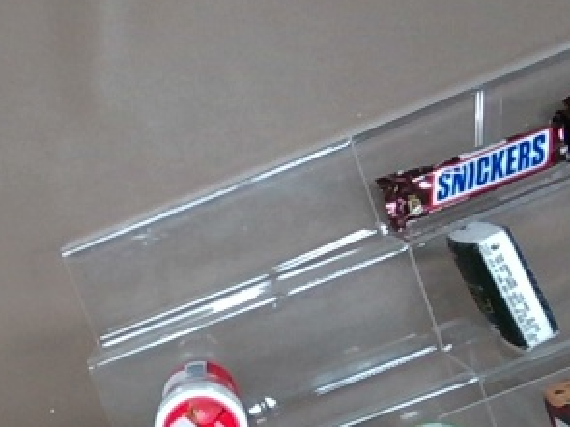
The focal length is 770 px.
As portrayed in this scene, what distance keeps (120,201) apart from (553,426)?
32.4cm

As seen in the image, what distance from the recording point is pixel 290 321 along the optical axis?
1.896ft

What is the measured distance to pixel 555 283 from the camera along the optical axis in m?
0.595

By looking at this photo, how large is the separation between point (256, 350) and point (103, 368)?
115mm

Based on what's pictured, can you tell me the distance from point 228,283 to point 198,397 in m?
0.190

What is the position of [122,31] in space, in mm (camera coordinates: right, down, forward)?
(-118, -132, 566)

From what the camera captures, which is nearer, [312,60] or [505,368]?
[505,368]

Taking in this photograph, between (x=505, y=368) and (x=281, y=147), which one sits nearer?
(x=505, y=368)

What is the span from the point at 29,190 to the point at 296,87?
211mm

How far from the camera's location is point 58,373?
1.854ft

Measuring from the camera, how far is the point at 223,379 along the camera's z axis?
1.403 ft

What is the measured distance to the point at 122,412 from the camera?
1.812 feet

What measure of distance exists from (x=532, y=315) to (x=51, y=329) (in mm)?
335

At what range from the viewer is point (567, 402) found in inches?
17.11

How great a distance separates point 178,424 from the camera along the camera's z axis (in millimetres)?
387

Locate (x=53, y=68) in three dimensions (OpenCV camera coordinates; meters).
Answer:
(-0.170, -0.107, 0.562)

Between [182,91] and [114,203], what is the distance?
0.096m

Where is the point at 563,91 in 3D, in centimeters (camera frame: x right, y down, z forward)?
(19.4, -8.3, 59.5)

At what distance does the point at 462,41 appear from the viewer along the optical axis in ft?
1.939

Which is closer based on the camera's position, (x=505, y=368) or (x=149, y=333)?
(x=505, y=368)

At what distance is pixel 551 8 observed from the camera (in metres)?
0.598
